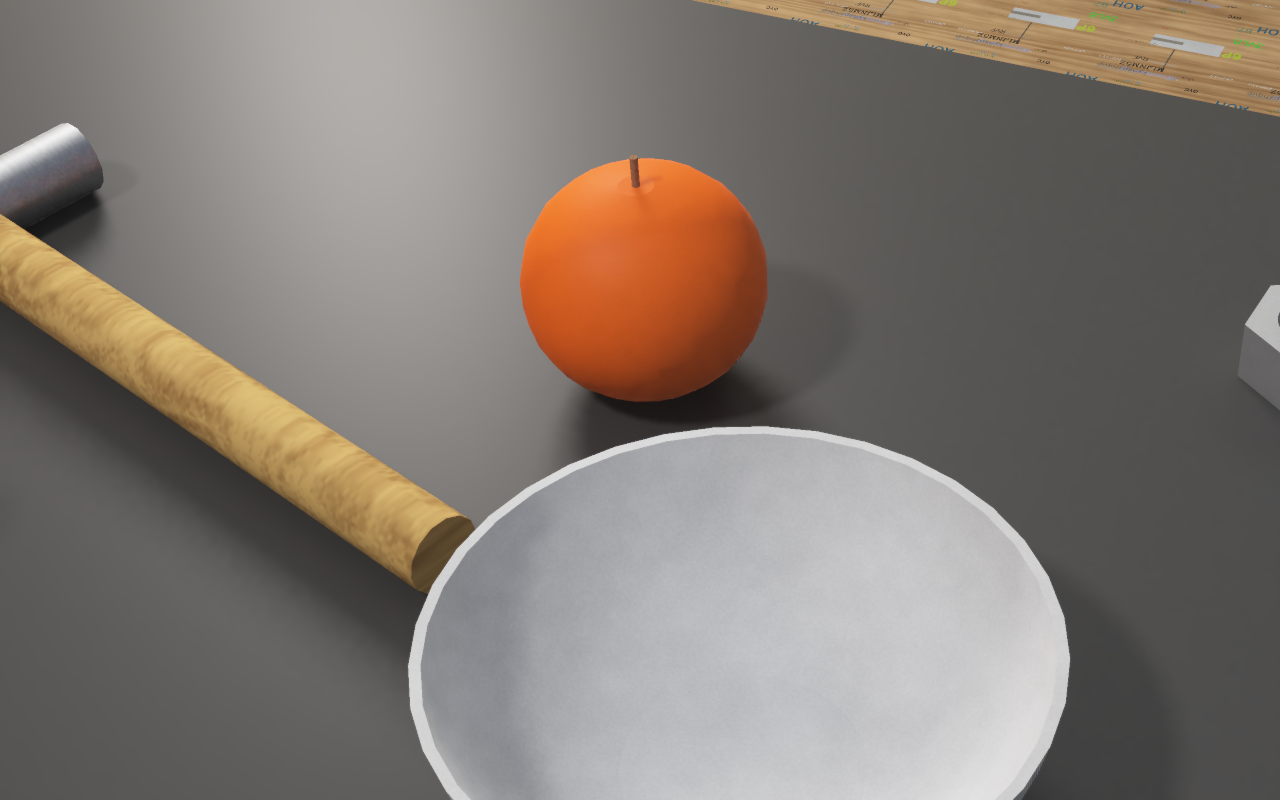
depth at the spot at (637,560): 58 cm
the spot at (637,560) distance from the spot at (948,235): 20 cm
measured distance the spot at (483,470) to the spot at (355,476): 5 cm
camera-to-spot at (501,547) distance: 56 cm
3D distance between the spot at (501,547) and the spot at (486,457): 10 cm
